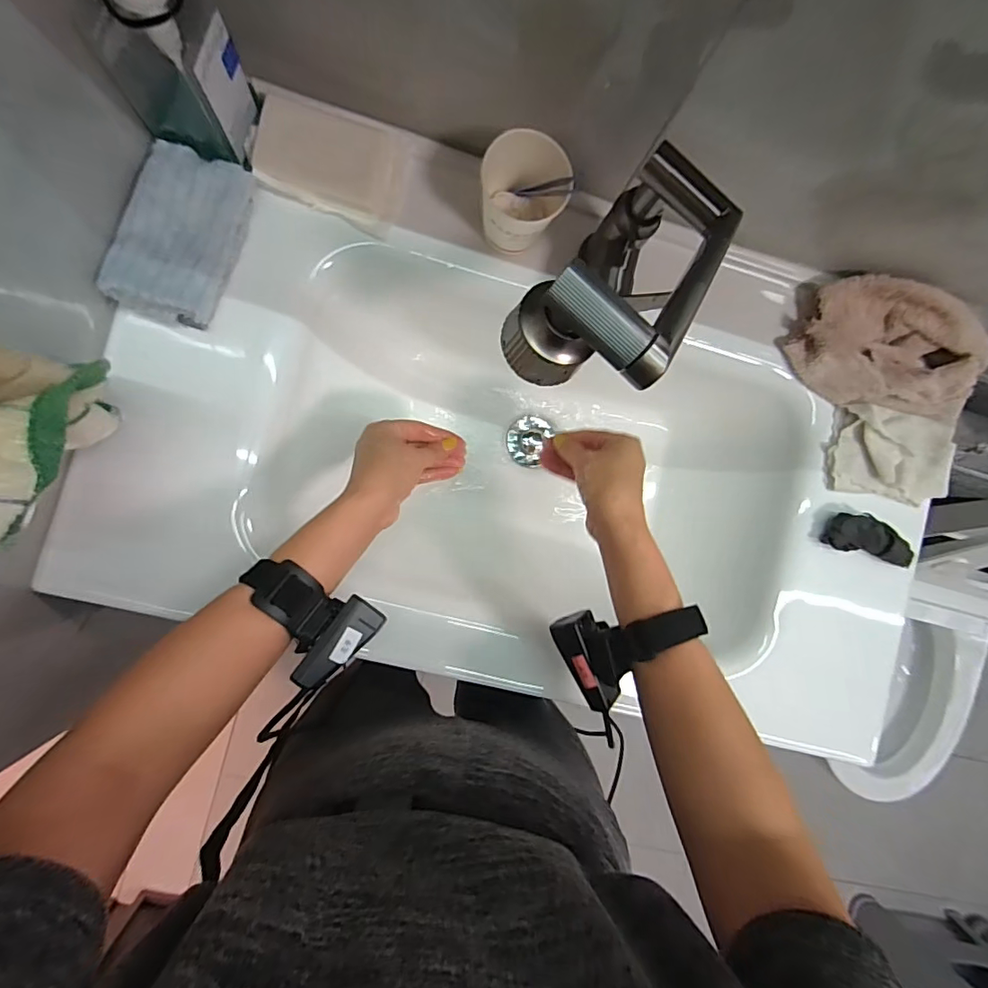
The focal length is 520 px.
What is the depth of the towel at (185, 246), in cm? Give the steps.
Edges: (216, 160), (149, 317)
Actual size ≈ 14.1 cm
Size in pixels = √((216 - 149)² + (317 - 160)²) = 171 px
Distance = focal length · actual size / size in pixels = 520 · 14.1 / 171 = 42.9 cm
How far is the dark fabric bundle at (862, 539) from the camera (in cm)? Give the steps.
Edges: (821, 527), (914, 553)
Actual size ≈ 9.6 cm
Size in pixels = √((914 - 821)² + (553 - 527)²) = 97 px
Distance = focal length · actual size / size in pixels = 520 · 9.6 / 97 = 51.5 cm
